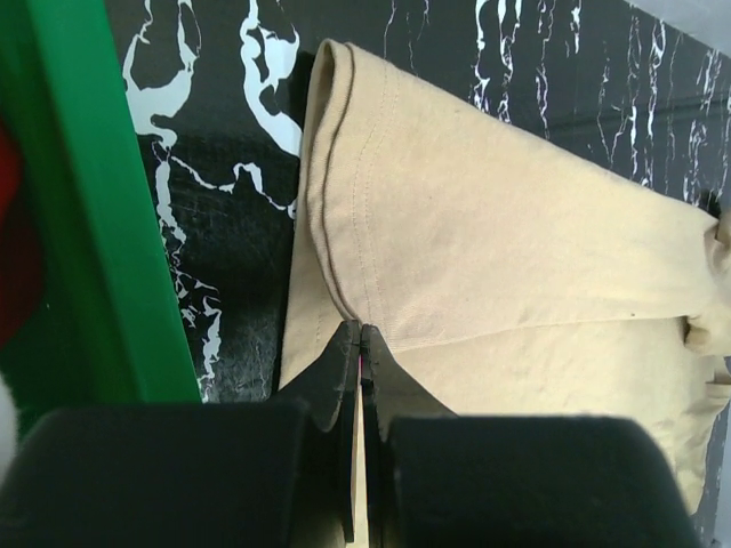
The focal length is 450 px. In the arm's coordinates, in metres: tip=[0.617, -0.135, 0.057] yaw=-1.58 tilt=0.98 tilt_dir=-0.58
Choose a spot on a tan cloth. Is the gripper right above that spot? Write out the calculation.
Tan cloth: at (531, 282)
Going straight down, the gripper lands at: (307, 320)
Error right in the picture ≈ 0.149 m
Error up in the picture ≈ 0.007 m
Picture right, in the arm's axes = (cos(yaw), sin(yaw)) = (cos(-1.58), sin(-1.58)) = (-0.009, -1.000)
Picture up, in the arm's axes = (-sin(yaw), cos(yaw)) = (1.000, -0.009)
Move = error right × picture right + error up × picture up = 0.149 × (-0.009, -1.000) + 0.007 × (1.000, -0.009) = (0.006, -0.149) m
Goal = tip + move = (0.617, -0.135) + (0.006, -0.149) = (0.623, -0.284) m
Length of the move = √(0.006² + (-0.149)²) = 0.149 m
Lined up (within 0.02 m)? 0.149 ≥ 0.02, so no
